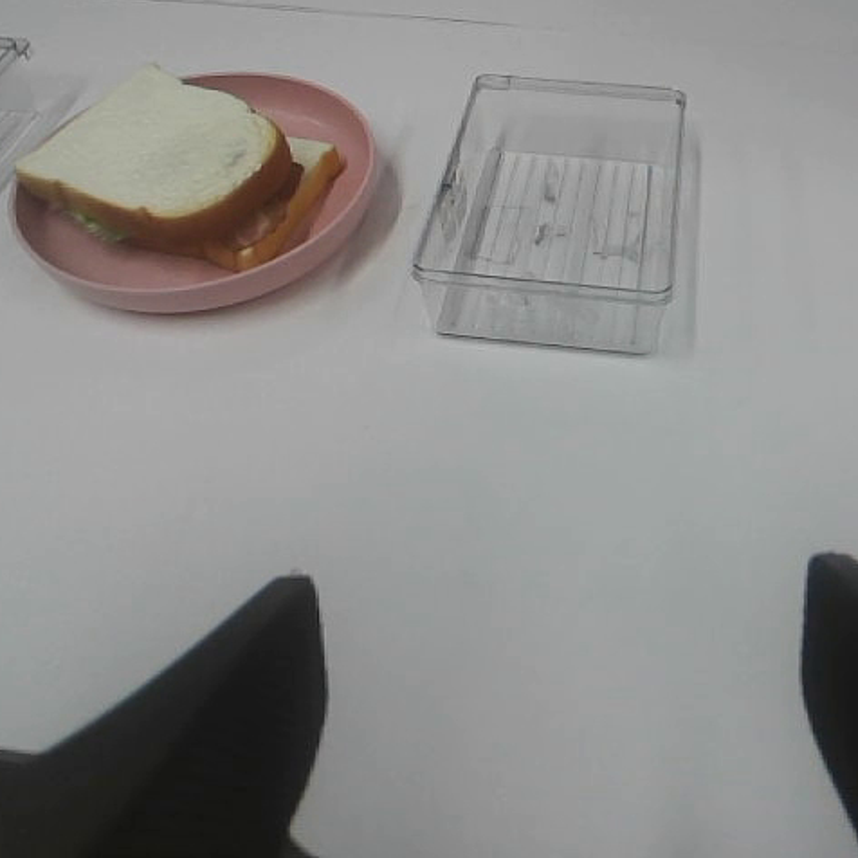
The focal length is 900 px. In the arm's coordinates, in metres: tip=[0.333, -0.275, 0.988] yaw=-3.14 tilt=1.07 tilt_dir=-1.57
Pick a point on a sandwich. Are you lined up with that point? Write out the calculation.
Sandwich: at (172, 168)
Going straight down, the gripper lands: below the picture
Error right in the picture ~ -0.194 m
Error up in the picture ~ 0.356 m
Picture right, in the arm's axes = (cos(yaw), sin(yaw)) = (cos(-3.14), sin(-3.14)) = (-1.000, -0.002)
Picture up, in the arm's axes = (-sin(yaw), cos(yaw)) = (0.002, -1.000)
Move = error right * picture right + error up * picture up = -0.194 * (-1.000, -0.002) + 0.356 * (0.002, -1.000) = (0.195, -0.356) m
Target = tip + move = (0.333, -0.275) + (0.195, -0.356) = (0.528, -0.631) m
Length of the move = sqrt(0.195**2 + (-0.356)**2) = 0.406 m
Lined up (within 0.02 m)? 0.406 >= 0.02, so no
